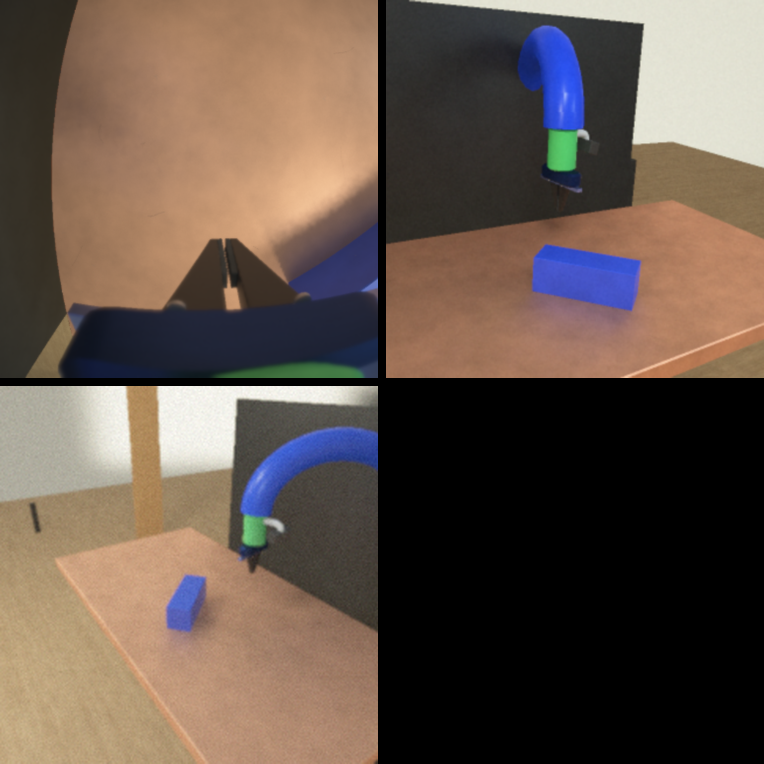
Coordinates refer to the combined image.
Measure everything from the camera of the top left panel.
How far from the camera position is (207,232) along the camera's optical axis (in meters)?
0.20

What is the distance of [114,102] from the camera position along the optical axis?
0.17 m

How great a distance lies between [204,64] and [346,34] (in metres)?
0.13

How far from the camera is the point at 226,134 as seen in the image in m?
0.17

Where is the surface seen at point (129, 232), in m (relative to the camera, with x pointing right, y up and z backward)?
(-0.052, -0.037, -0.200)

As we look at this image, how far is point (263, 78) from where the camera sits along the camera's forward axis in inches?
6.32

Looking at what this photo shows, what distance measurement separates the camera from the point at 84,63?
0.17 metres

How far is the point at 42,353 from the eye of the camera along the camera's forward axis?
164.6cm

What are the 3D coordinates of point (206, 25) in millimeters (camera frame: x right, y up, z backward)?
(12, 127, -153)

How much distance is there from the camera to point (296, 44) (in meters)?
0.15

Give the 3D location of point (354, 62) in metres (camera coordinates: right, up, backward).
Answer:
(0.142, 0.110, -0.148)

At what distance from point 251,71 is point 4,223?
0.45 metres

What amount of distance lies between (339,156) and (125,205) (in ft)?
0.61

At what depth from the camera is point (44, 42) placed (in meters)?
0.34

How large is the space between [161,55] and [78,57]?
0.239 ft

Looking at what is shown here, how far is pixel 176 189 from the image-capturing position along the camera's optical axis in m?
0.19
